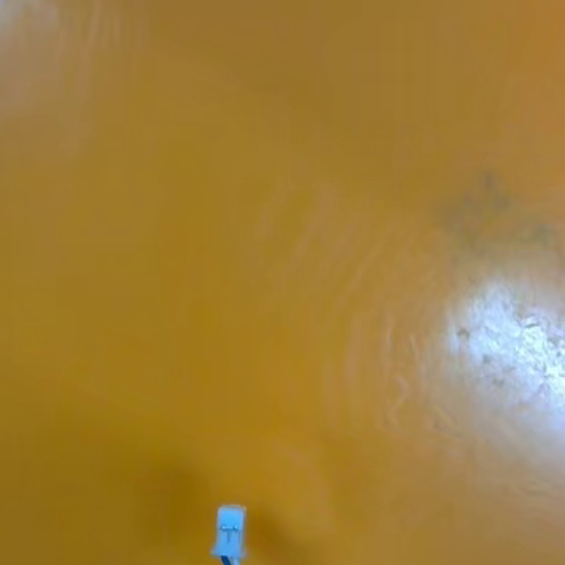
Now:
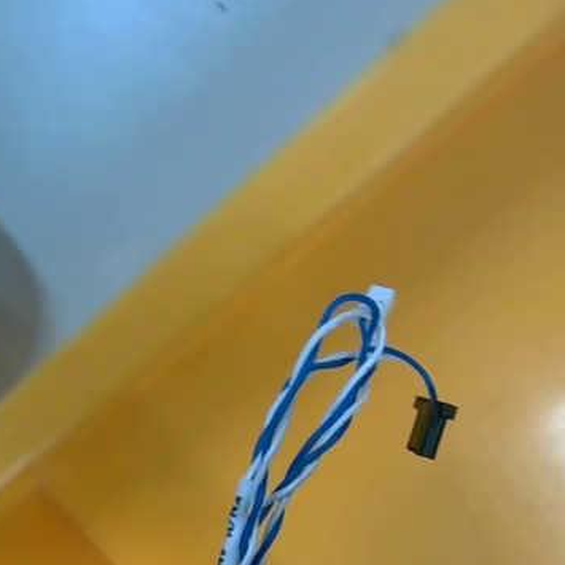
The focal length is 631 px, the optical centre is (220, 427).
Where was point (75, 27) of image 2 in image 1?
out of view
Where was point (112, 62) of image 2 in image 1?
out of view
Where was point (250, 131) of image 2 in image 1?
out of view
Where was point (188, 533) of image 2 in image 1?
out of view
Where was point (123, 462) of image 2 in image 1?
out of view
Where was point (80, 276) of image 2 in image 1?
out of view
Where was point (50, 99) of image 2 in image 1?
out of view
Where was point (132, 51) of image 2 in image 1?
out of view
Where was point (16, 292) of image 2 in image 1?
out of view
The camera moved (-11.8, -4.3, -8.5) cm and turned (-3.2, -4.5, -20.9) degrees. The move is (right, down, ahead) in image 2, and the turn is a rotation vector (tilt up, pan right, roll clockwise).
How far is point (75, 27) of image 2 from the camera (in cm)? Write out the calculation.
Match in image 1: out of view, so can't triangulate
Estimated depth ~ 18.5 cm
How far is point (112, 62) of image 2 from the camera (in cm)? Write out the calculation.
Match in image 1: out of view, so can't triangulate
Estimated depth ~ 18.7 cm
